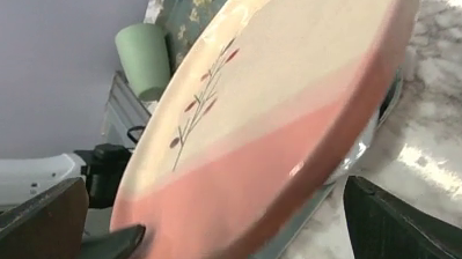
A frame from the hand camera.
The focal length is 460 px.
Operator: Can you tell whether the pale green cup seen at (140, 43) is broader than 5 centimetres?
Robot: yes
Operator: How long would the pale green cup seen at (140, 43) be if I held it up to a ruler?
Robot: 11.9 centimetres
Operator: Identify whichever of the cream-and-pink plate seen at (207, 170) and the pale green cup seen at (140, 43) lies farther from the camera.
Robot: the pale green cup
